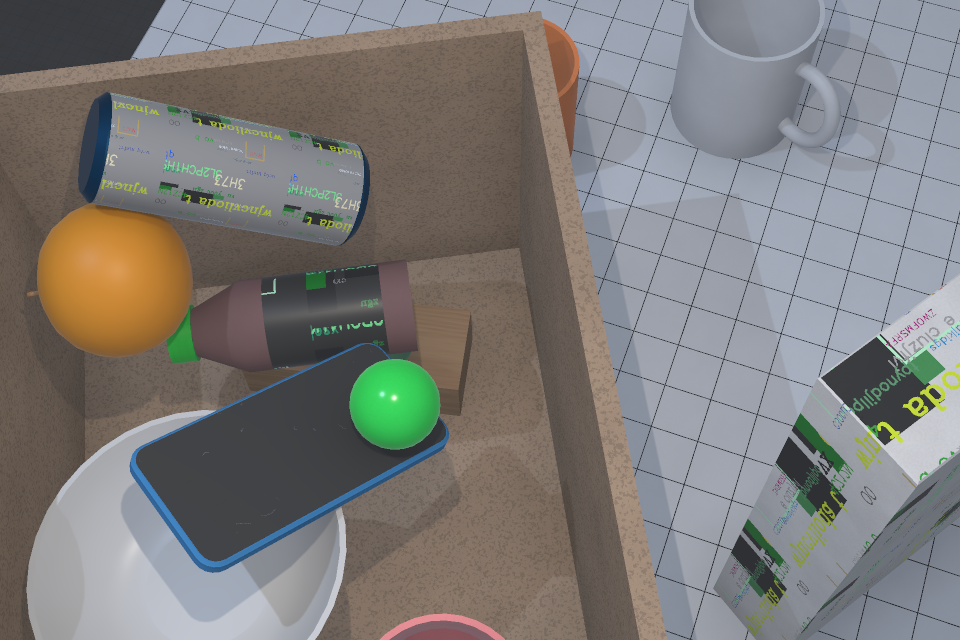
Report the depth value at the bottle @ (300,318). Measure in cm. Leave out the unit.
68.9
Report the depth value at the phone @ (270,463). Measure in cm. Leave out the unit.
62.2
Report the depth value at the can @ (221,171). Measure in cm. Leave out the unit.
63.8
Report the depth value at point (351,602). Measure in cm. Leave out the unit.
76.4
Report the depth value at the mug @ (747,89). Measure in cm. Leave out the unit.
83.2
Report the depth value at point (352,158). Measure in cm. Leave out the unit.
67.0
